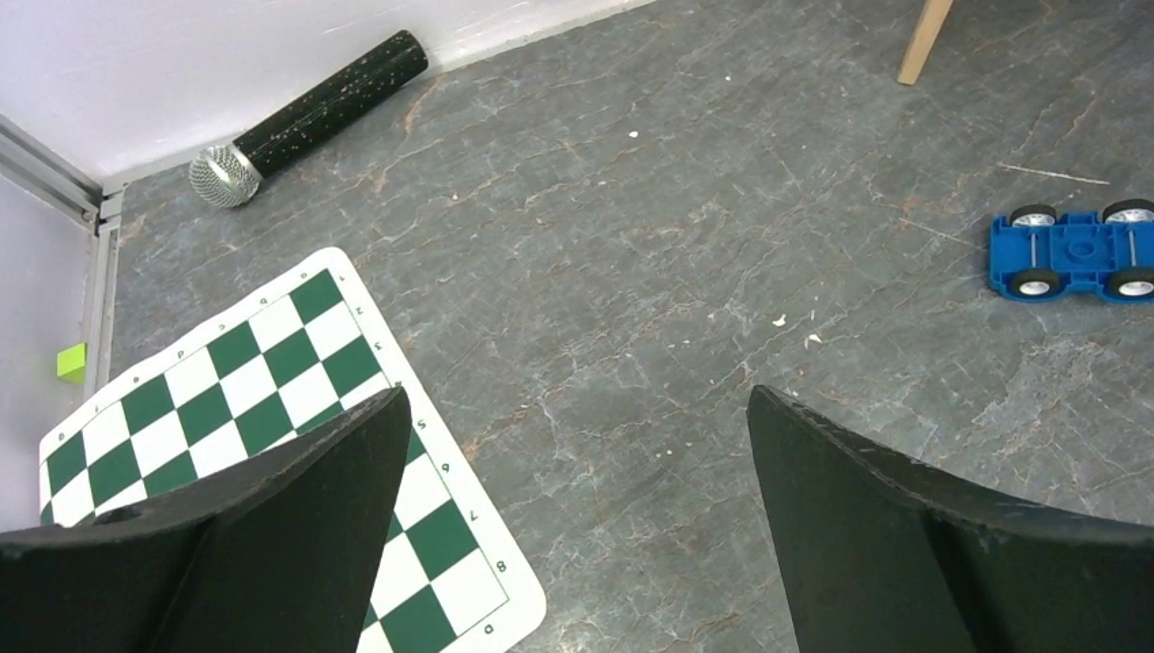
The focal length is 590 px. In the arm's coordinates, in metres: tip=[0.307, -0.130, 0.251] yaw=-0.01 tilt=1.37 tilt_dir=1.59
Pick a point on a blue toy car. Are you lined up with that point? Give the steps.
Blue toy car: at (1079, 252)
Where the gripper would land if it went straight down: (641, 541)
Offset right in the image: about 0.286 m
Offset up in the image: about 0.161 m
Image right, in the arm's axes = (cos(yaw), sin(yaw)) = (cos(-0.01), sin(-0.01)) = (1.000, -0.010)
Image up, in the arm's axes = (-sin(yaw), cos(yaw)) = (0.010, 1.000)
Move = offset right * image right + offset up * image up = 0.286 * (1.000, -0.010) + 0.161 * (0.010, 1.000) = (0.288, 0.158) m
Target = tip + move = (0.307, -0.130) + (0.288, 0.158) = (0.595, 0.028) m
Distance to move = sqrt(0.288^2 + 0.158^2) = 0.328 m
Lined up (within 0.02 m)? 0.328 >= 0.02, so no
